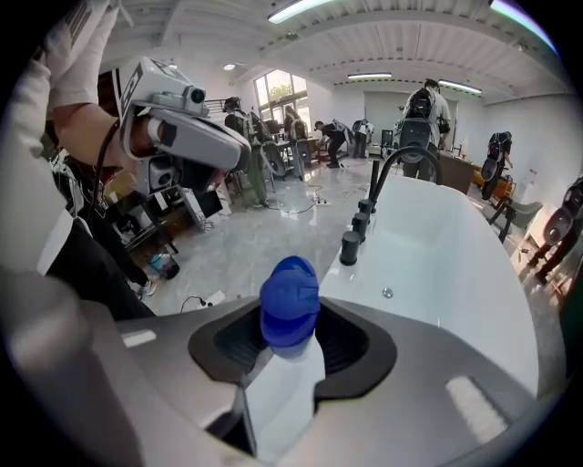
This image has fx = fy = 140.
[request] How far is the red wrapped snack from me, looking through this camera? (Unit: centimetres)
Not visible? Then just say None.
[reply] None
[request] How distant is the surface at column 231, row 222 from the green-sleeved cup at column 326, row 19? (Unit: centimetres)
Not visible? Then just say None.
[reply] None
